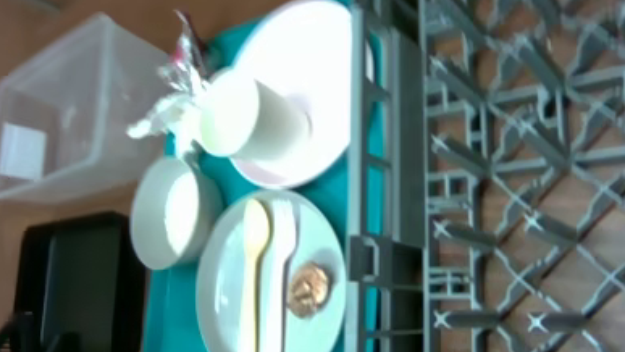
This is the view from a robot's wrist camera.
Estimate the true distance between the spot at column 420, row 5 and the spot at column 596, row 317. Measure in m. ~0.270 meters
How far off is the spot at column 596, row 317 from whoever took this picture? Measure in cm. ~31.8 centimeters
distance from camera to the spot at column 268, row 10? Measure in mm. ~591 millimeters
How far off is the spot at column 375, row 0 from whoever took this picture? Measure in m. ~0.389 meters
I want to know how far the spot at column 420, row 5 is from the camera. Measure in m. ~0.436 meters
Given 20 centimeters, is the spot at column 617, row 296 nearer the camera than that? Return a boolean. false
